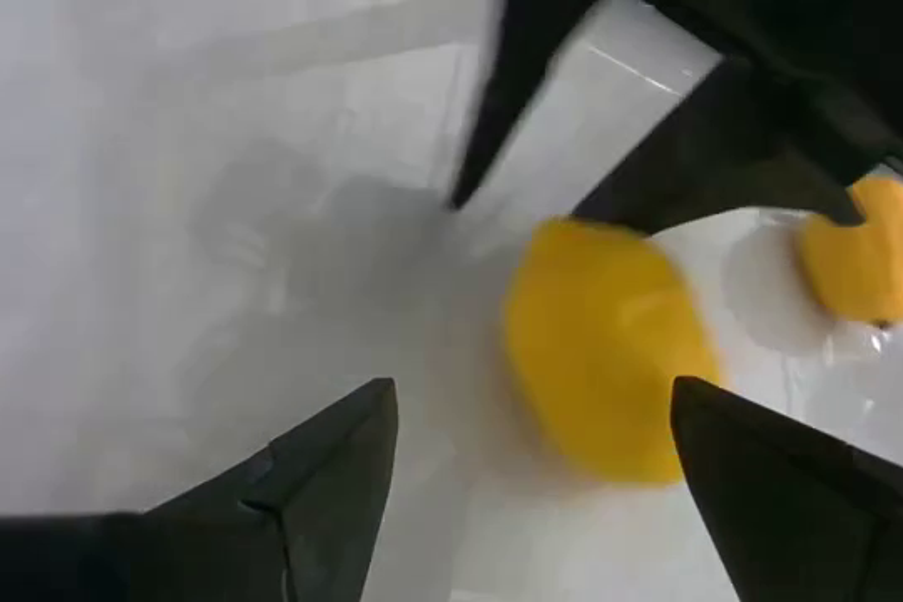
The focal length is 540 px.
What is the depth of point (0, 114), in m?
0.106
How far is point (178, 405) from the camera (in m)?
0.103
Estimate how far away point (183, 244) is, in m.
0.114
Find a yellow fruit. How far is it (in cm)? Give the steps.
Pixel: (602, 325)
Edges: (567, 455), (649, 244)
Apparent span = sqrt((649 - 567)^2 + (455 - 244)^2) = 226 px
Physical span: about 5.2 cm
Distance = focal length * physical span / apparent span = 540 * 5.2 / 226 = 12.4 cm
